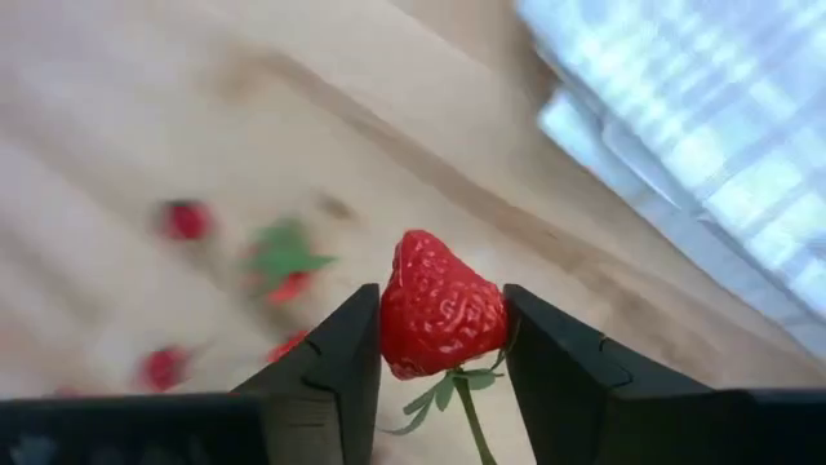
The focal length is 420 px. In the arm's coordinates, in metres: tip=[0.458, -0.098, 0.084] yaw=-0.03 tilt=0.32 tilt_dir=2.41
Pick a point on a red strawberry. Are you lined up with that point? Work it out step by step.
Red strawberry: at (443, 306)
Going straight down, the gripper lands at: (451, 302)
Gap right in the image ≈ 0.000 m
Gap up in the image ≈ 0.004 m
Image right, in the arm's axes = (cos(yaw), sin(yaw)) = (cos(-0.03), sin(-0.03)) = (1.000, -0.030)
Image up, in the arm's axes = (-sin(yaw), cos(yaw)) = (0.030, 1.000)
Move = gap right · image right + gap up · image up = 0.000 · (1.000, -0.030) + 0.004 · (0.030, 1.000) = (0.000, 0.004) m
Goal = tip + move = (0.458, -0.098) + (0.000, 0.004) = (0.458, -0.094) m
Length of the move = √(0.000² + 0.004²) = 0.004 m
Lined up (within 0.02 m)? 0.004 < 0.02, so yes
